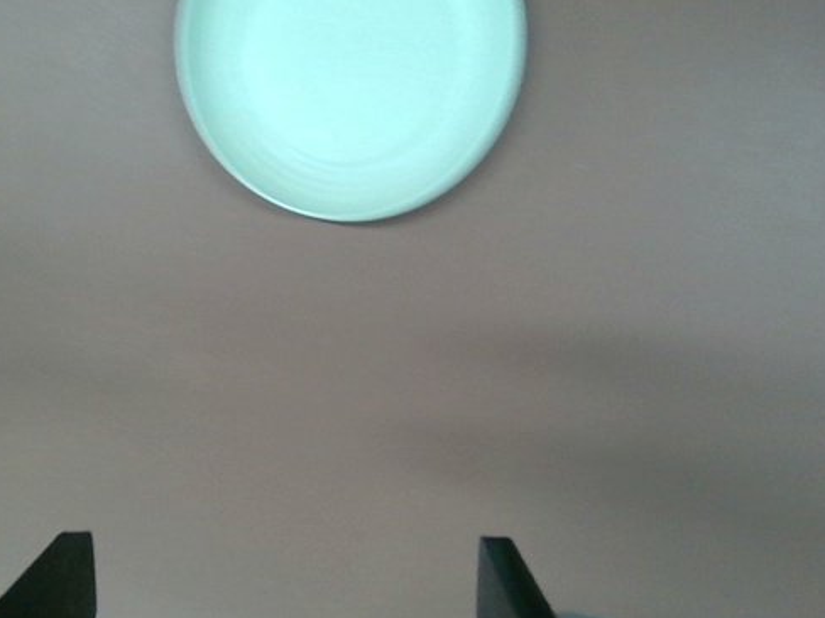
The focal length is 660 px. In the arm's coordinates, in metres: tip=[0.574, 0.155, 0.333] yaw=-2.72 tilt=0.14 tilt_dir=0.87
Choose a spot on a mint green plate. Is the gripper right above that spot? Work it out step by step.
Mint green plate: pixel (352, 39)
Spot straight below the gripper: (371, 315)
Gap right in the picture ≈ -0.012 m
Gap up in the picture ≈ 0.194 m
Picture right, in the arm's axes = (cos(yaw), sin(yaw)) = (cos(-2.72), sin(-2.72)) = (-0.912, -0.409)
Picture up, in the arm's axes = (-sin(yaw), cos(yaw)) = (0.409, -0.912)
Move = gap right × picture right + gap up × picture up = -0.012 × (-0.912, -0.409) + 0.194 × (0.409, -0.912) = (0.090, -0.172) m
Target = tip + move = (0.574, 0.155) + (0.090, -0.172) = (0.664, -0.017) m
Distance to move = √(0.090² + (-0.172)²) = 0.194 m
Lined up (within 0.02 m)? 0.194 ≥ 0.02, so no
